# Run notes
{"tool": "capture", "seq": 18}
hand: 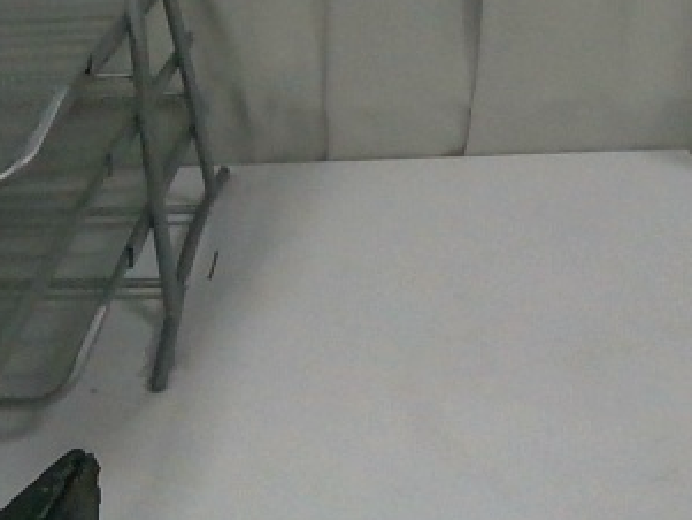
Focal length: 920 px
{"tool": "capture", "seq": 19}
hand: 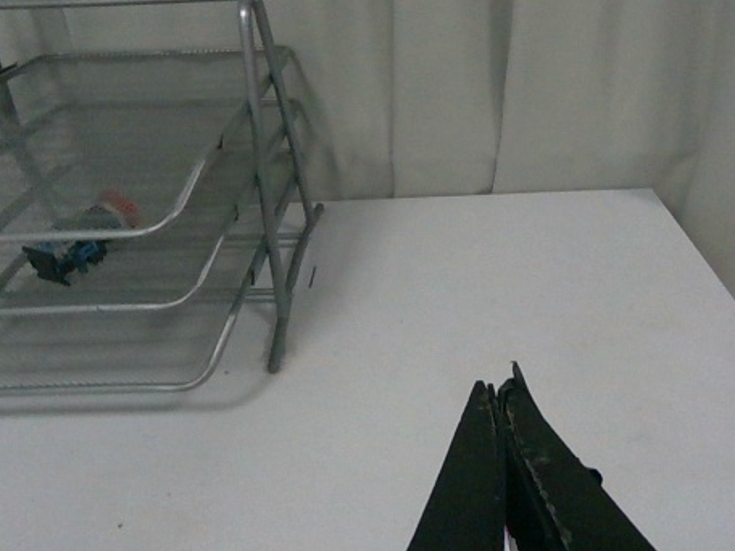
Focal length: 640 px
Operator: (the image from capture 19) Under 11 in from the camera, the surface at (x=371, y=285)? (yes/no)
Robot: No
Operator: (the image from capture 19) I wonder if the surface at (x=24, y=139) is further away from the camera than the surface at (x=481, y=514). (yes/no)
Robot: Yes
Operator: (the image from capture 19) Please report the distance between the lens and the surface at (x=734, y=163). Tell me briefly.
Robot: About 25.0 in from the camera.
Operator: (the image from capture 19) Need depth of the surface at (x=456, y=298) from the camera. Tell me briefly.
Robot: Close to 22.9 in.
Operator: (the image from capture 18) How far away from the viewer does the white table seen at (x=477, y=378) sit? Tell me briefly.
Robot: 20.6 in from the camera.
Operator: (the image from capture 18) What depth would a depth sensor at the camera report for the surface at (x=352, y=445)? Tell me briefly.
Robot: Its depth is about 18.9 in.
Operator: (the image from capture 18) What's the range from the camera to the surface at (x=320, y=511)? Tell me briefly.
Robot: About 17.4 in from the camera.
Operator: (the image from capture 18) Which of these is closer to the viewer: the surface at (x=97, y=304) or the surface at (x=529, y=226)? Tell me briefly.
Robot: Should be the surface at (x=97, y=304).
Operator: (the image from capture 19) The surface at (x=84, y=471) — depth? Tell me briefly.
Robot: 17.5 in.
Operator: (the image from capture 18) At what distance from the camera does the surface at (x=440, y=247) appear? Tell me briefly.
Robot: I'd say 25.6 in.
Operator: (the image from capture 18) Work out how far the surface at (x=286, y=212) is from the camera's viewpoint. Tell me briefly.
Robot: It's 27.3 in away.
